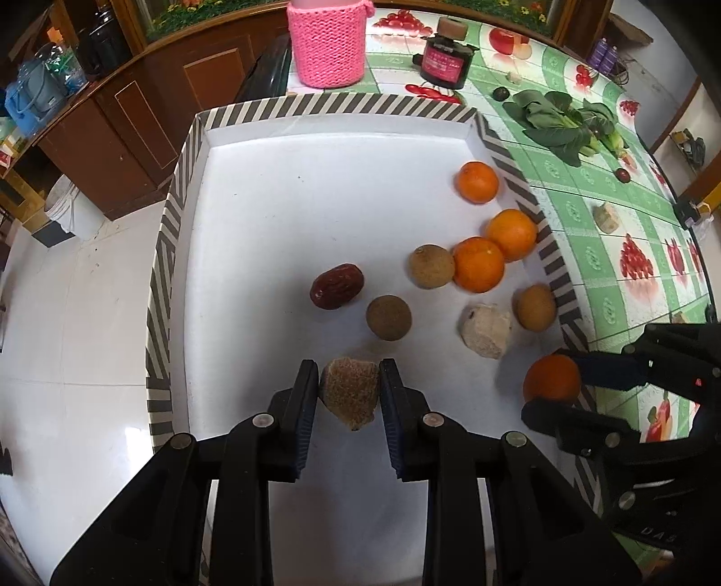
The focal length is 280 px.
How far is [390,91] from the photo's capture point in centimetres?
23.5

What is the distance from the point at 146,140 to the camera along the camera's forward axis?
2.700ft

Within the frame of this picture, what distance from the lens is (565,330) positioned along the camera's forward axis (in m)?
0.130

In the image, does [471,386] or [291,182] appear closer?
[471,386]

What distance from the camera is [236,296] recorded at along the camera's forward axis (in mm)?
143

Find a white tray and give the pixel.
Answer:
[315, 189]

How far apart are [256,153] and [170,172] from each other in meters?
1.269

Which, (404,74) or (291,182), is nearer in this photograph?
(291,182)

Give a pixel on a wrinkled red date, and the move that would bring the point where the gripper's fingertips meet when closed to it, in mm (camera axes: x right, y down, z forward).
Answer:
[337,286], offset (-5, -40, 4)

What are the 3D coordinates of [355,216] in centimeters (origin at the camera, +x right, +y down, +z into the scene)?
(0.5, -4.9, 16.6)

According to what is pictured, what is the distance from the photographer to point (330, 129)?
18.5cm

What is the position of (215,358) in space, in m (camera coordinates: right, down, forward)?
(-0.069, 0.032, 0.131)

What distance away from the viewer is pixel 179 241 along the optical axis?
0.135 meters

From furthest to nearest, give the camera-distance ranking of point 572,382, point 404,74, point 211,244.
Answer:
point 404,74
point 211,244
point 572,382

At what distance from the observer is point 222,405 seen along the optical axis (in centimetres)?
12.4

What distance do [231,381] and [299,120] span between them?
0.181m

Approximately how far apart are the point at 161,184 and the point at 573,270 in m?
1.488

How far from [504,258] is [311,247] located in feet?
0.391

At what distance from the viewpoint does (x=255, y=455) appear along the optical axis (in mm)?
63
